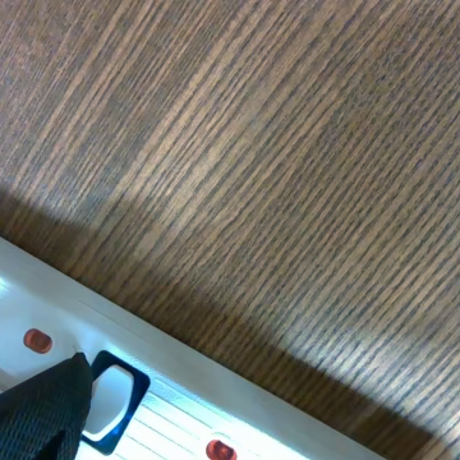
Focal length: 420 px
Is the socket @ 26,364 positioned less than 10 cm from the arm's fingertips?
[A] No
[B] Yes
B

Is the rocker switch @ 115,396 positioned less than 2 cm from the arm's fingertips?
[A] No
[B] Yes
A

